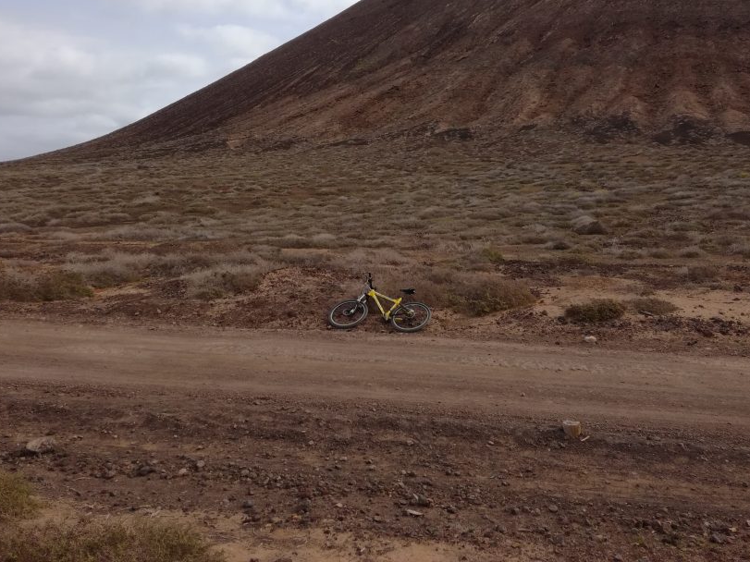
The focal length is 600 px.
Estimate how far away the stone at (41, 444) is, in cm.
600.4
